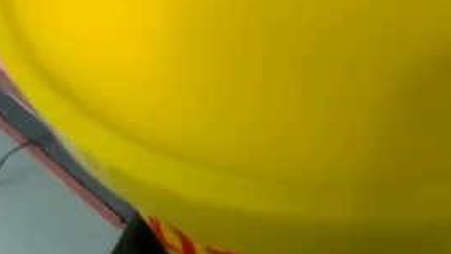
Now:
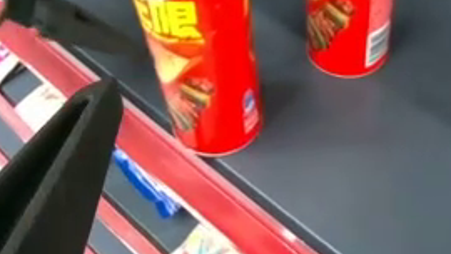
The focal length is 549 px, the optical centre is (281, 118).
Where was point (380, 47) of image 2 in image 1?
out of view
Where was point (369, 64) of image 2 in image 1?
out of view
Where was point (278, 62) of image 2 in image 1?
out of view
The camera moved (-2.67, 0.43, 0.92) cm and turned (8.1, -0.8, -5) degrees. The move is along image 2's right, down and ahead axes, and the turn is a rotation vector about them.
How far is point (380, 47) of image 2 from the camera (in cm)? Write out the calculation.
Same point in image 1: out of view, so can't triangulate
Depth ≈ 41.4 cm
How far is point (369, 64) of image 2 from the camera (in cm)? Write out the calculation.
Same point in image 1: out of view, so can't triangulate
Depth ≈ 42.1 cm
